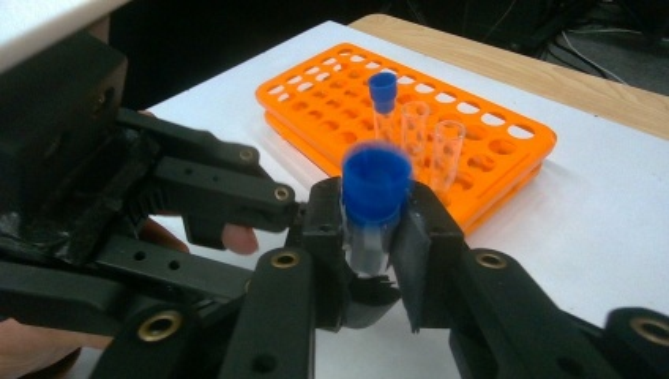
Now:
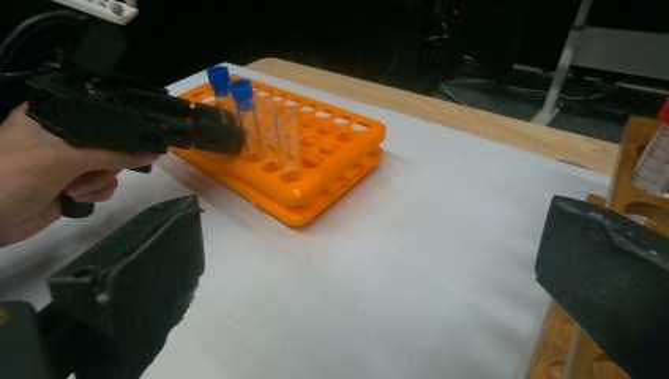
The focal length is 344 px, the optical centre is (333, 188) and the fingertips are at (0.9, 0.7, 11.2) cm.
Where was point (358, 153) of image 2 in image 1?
[522, 172]
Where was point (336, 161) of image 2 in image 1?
[496, 183]
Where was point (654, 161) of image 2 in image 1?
out of view
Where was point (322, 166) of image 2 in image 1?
[479, 188]
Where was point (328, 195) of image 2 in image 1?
[478, 222]
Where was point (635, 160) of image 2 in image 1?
out of view
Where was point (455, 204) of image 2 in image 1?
[647, 250]
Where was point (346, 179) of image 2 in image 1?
[498, 201]
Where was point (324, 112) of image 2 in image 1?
[468, 106]
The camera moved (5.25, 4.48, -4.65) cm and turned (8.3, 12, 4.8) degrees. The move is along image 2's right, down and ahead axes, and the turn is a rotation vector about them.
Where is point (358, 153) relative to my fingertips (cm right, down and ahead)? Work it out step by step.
Match in image 1: (522, 172)
Lens distortion: small
Corrected for the turn = (522, 172) rotated by (-8.3, -12, -4.8) degrees = (437, 210)
Disparity in x = 437 - 358 = 79 px
Pixels from centre = 437 - 333 = 104 px
Depth = (focal length × move right - pixels from centre × move ahead) / disparity = (344 × 5.25 - 104 × (-4.65)) / 79 = (1806 - (-483.6)) / 79 = 2289.6 / 79 = 29.0 cm
Right of the camera = (x - centre x) × depth / focal length = (358 - 333) × 29.0 / 344 = 2.1 cm
Down from the camera = (y - centre y) × depth / focal length = (153 - 188) × 29.0 / 344 = -3.0 cm
From the fingertips = (right, down, depth) - fingertips = (2.1, -3.0, 29.0) - (0.9, 0.7, 11.2) = (1.2, -3.7, 17.8) cm
Is that point where the fingertips would close? no
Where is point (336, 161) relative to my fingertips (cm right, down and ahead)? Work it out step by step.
Match in image 1: (496, 183)
Lens distortion: small
Corrected for the turn = (496, 183) rotated by (-8.3, -12, -4.8) degrees = (416, 222)
Disparity in x = 416 - 336 = 80 px
Pixels from centre = 416 - 333 = 83 px
Depth = (focal length × move right - pixels from centre × move ahead) / disparity = (344 × 5.25 - 83 × (-4.65)) / 80 = (1806 - (-385.95)) / 80 = 2191.95 / 80 = 27.4 cm
Right of the camera = (x - centre x) × depth / focal length = (336 - 333) × 27.4 / 344 = 0.2 cm
Down from the camera = (y - centre y) × depth / focal length = (161 - 188) × 27.4 / 344 = -2.2 cm
From the fingertips = (right, down, depth) - fingertips = (0.2, -2.2, 27.4) - (0.9, 0.7, 11.2) = (-0.7, -2.9, 16.2) cm
Is that point where the fingertips would close? no
